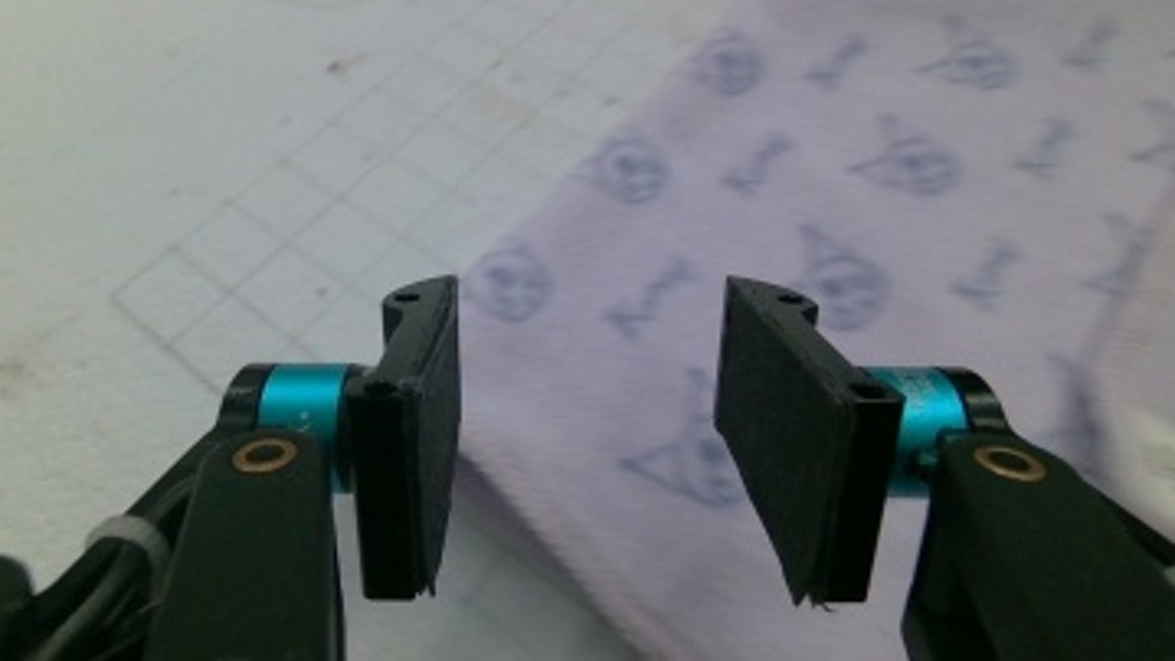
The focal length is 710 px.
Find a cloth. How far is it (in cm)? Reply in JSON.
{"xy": [921, 145], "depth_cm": 20.8}
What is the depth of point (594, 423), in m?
0.159
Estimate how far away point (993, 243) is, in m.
0.187
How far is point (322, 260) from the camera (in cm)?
18.6
